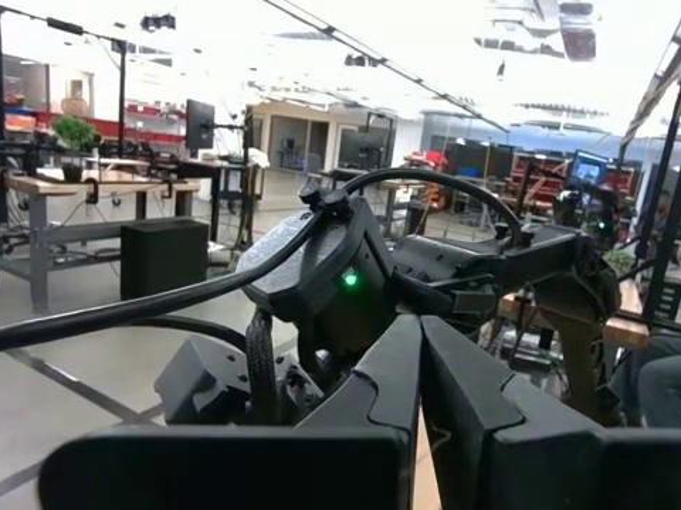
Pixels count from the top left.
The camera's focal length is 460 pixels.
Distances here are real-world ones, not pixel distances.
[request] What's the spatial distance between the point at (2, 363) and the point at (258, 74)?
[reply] 4.12 m.
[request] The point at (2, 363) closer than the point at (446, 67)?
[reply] Yes.
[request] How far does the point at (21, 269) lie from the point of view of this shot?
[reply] 3.24 m.
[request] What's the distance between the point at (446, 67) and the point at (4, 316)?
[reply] 4.59 m.
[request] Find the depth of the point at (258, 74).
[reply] 5.50 m.
